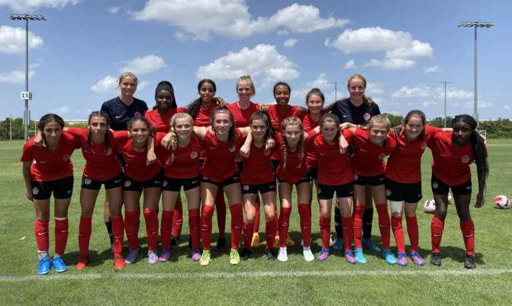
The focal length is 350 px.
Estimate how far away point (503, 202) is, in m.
6.21
